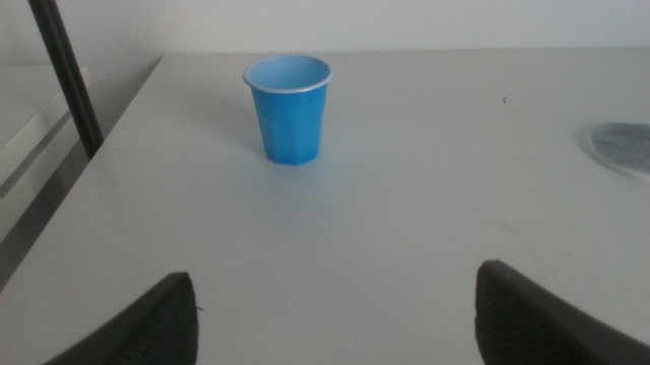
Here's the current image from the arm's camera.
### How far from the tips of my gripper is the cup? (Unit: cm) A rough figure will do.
33 centimeters

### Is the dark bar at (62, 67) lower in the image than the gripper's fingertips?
No

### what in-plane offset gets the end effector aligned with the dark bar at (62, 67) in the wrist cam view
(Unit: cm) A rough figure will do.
Left 23 centimeters, then up 2 centimeters

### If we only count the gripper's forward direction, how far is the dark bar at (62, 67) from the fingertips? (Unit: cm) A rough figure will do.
31 centimeters

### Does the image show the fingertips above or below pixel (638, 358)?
Above

